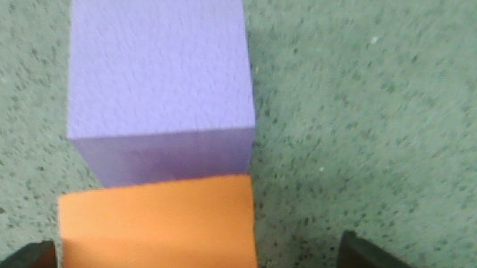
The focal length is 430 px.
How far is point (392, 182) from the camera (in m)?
0.19
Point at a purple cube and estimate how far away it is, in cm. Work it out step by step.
Position in the image: (162, 102)
Edges: (69, 87), (250, 73)
Apparent span = sqrt((250 - 69)^2 + (87 - 73)^2) = 182 px
Actual span ≈ 6.0 cm
Depth = focal length * actual span / apparent span = 430 * 6.0 / 182 = 14.2 cm
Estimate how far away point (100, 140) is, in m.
0.14
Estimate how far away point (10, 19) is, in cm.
23.2
